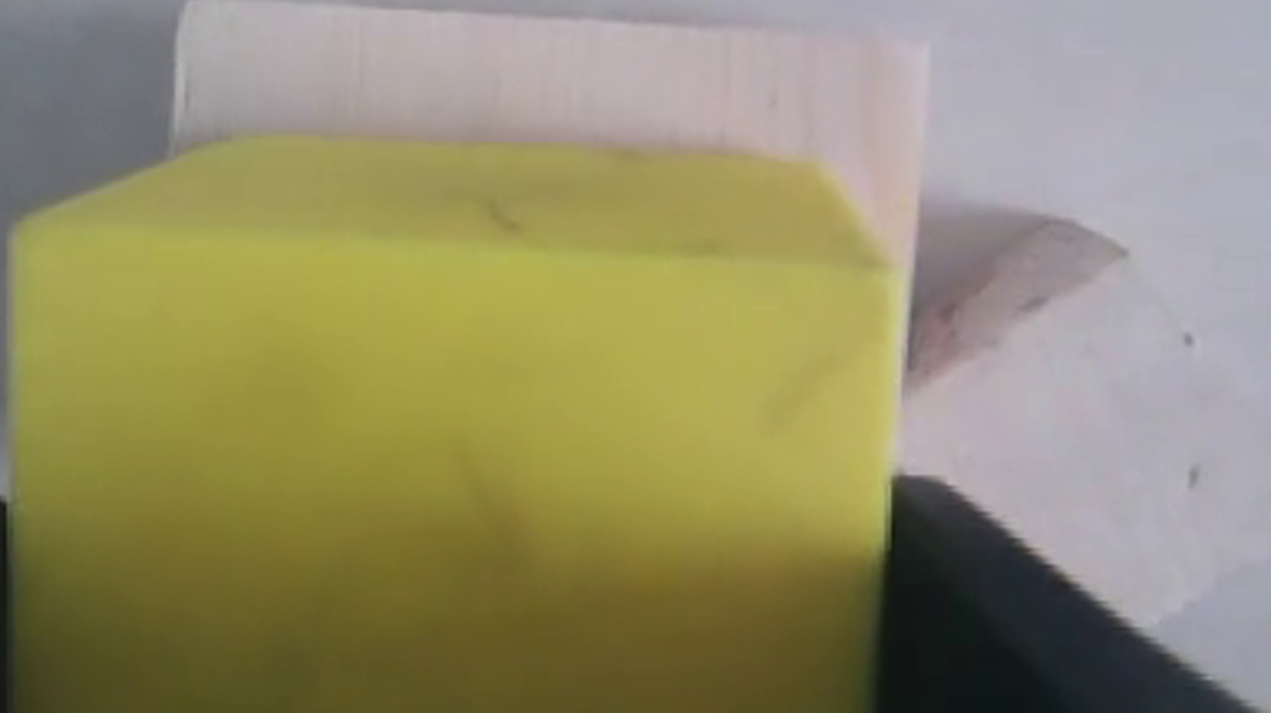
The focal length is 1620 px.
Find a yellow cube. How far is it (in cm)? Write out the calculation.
Position in the image: (453, 503)
Edges: (14, 576), (876, 576)
Span in the image = 876 - 14 = 862 px
Real span ≈ 5.4 cm
Depth = focal length * real span / span in the image = 1620 * 5.4 / 862 = 10.1 cm
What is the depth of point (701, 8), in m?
0.243
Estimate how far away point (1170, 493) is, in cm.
19.9
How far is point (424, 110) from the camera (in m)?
0.171
